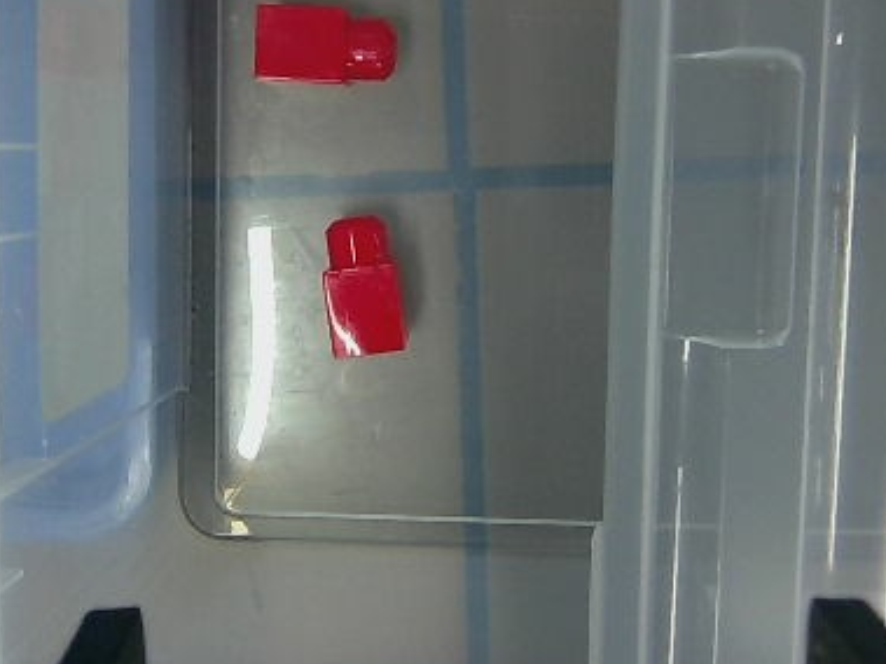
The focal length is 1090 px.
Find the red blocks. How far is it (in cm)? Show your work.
Pixel: (326, 43)
Opposite edges: (255, 44), (398, 44)
Span in the image = 398 - 255 = 143 px
Real span ≈ 5.8 cm
Depth = focal length · real span / span in the image = 1090 · 5.8 / 143 = 44.2 cm
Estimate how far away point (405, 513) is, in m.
0.496
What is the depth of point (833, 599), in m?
0.146
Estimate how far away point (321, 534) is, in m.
0.498
